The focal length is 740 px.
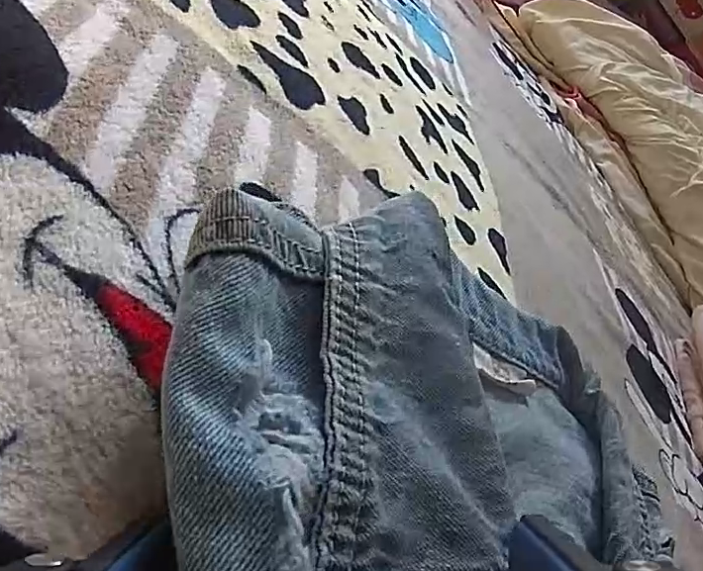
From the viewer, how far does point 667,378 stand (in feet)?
1.927

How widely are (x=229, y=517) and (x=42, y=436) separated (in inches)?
1.54

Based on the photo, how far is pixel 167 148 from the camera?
0.219 m

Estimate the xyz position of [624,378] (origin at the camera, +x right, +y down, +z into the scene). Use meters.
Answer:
(0.188, 0.061, 0.482)

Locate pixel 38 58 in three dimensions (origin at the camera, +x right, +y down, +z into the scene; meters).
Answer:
(-0.090, -0.067, 0.193)

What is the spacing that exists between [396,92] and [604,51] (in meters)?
0.793

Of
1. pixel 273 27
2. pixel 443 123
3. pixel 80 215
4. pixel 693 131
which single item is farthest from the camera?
pixel 693 131

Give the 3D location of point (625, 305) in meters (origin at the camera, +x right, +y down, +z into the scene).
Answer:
(0.236, 0.014, 0.608)

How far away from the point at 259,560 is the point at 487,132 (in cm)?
50.1

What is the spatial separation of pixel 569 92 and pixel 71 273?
3.402 feet

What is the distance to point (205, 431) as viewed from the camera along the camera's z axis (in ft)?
0.427

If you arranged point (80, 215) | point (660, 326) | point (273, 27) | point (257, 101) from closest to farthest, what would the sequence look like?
point (80, 215), point (257, 101), point (273, 27), point (660, 326)

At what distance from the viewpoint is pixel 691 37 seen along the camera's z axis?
5.401ft

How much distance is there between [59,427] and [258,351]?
0.045 metres

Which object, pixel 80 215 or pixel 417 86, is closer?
pixel 80 215

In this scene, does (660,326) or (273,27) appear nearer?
(273,27)

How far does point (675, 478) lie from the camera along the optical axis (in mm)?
453

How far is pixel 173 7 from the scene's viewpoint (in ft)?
0.924

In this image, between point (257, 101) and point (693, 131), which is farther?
point (693, 131)

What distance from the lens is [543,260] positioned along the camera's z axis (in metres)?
0.472

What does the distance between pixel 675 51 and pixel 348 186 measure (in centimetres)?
170.3

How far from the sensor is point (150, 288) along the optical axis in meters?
0.176

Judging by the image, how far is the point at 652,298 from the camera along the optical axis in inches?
29.50
